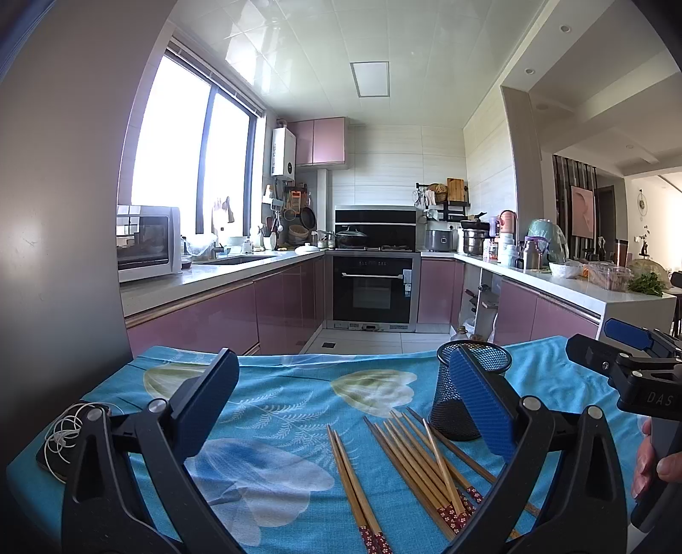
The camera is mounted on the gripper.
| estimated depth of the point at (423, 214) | 2.9 metres. |
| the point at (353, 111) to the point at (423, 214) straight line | 1.4 metres. |
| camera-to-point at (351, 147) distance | 2.9 metres. |
